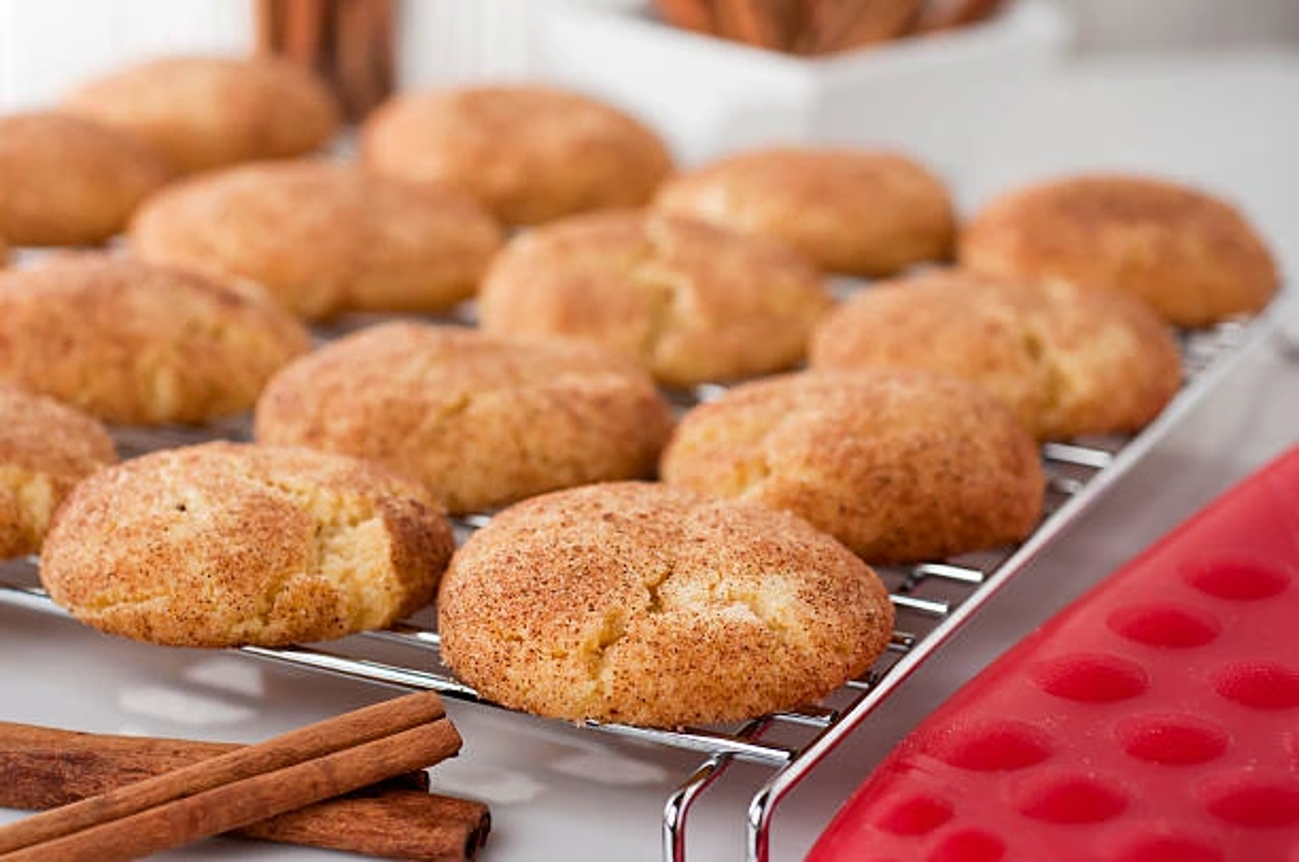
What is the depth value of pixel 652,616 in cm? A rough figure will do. ~45 centimetres
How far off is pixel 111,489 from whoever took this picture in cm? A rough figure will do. ~48 centimetres
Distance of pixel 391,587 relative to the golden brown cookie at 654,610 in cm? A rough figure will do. ~5 centimetres
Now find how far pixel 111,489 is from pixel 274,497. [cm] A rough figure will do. ~3 centimetres
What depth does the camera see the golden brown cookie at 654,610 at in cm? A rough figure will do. ~45 centimetres
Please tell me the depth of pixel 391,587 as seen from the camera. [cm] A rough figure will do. ~48 centimetres
